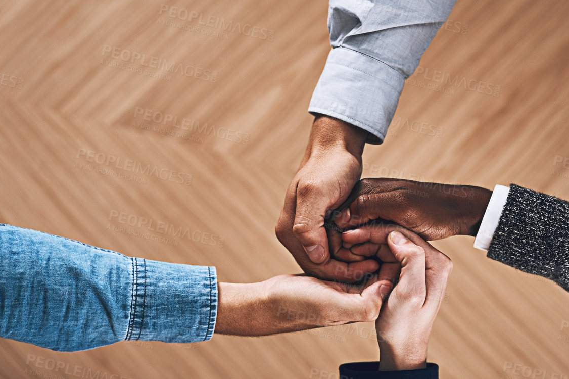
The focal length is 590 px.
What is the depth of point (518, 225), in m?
0.651
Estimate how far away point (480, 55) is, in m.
1.006
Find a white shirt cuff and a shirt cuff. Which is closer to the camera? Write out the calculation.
White shirt cuff: pixel (491, 217), depth ≈ 68.0 cm
Shirt cuff: pixel (358, 91), depth ≈ 75.0 cm
Compare the depths: 68.0 < 75.0
Answer: white shirt cuff
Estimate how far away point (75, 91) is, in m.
1.049
